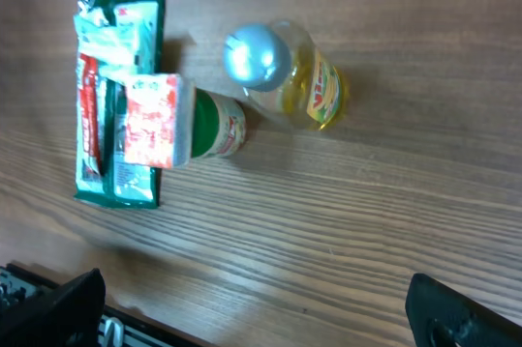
Is the green-lidded jar at (218, 131) to the gripper's left or to its right?
Answer:
Left
How far forward is the green-lidded jar at (218, 131), measured from the fingertips along where the gripper points?
Answer:
19.9 cm
